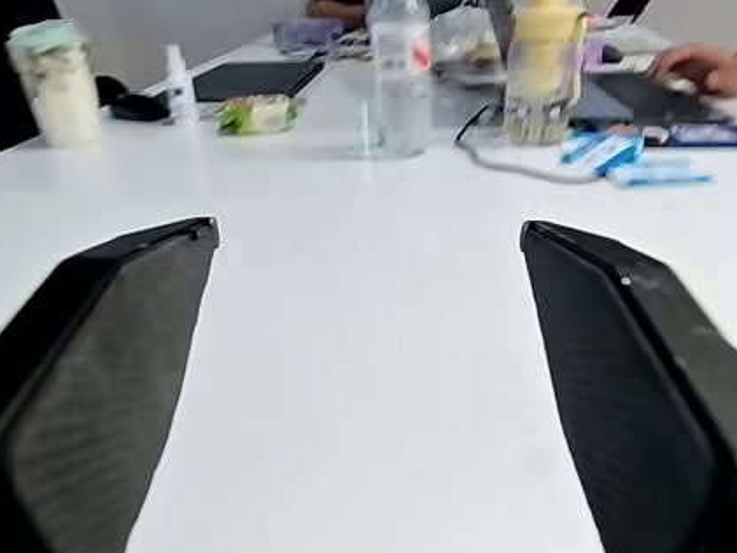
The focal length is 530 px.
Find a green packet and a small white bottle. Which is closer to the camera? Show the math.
Green packet: pixel (259, 112), depth ≈ 75.6 cm
Small white bottle: pixel (400, 16), depth ≈ 58.3 cm
Compare the depths: 58.3 < 75.6
Closer to the camera: small white bottle
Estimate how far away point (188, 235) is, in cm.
9.0
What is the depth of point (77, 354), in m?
0.060
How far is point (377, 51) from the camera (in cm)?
60.2
